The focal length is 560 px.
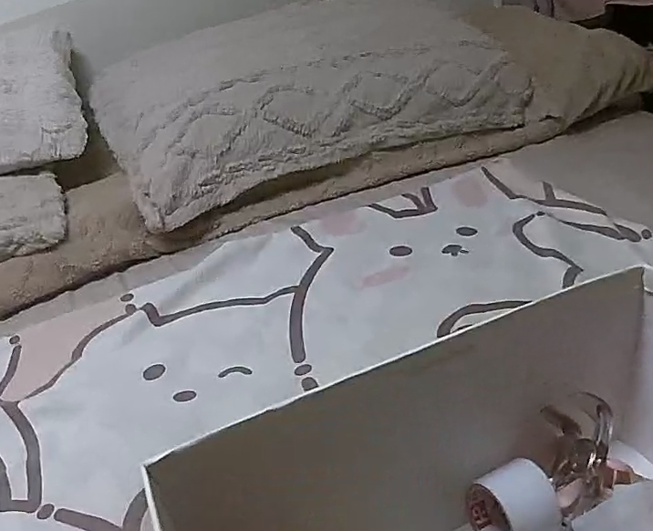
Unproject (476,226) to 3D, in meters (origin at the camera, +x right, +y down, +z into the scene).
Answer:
(0.166, -0.048, 0.611)

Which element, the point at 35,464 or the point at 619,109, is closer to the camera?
the point at 35,464

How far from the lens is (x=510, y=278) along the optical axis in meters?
0.495

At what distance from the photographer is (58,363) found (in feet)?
1.554

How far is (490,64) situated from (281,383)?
719mm

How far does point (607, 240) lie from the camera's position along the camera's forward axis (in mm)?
529

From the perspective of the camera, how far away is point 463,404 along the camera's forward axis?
0.234m

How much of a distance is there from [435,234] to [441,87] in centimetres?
35.4

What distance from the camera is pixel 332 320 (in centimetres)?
47.4

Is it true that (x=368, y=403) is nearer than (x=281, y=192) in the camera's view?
Yes

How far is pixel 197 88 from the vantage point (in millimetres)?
794

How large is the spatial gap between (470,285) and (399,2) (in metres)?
0.738

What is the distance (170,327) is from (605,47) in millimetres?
989

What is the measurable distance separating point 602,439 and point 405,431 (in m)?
0.103

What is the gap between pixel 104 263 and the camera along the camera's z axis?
26.43 inches

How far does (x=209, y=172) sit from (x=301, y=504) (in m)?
0.570

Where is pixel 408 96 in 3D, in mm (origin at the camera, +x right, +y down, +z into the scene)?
(125, -262, 825)

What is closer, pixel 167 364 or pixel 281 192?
pixel 167 364

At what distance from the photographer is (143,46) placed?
1015 mm

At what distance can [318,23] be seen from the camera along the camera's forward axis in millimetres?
929

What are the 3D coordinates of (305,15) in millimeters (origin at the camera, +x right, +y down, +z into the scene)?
(-28, -463, 958)

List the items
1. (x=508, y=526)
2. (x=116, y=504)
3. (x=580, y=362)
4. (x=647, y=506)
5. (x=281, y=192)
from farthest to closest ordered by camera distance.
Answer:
(x=281, y=192) > (x=116, y=504) > (x=580, y=362) > (x=508, y=526) > (x=647, y=506)

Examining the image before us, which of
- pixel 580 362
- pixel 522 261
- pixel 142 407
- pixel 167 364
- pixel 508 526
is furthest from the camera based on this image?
pixel 522 261
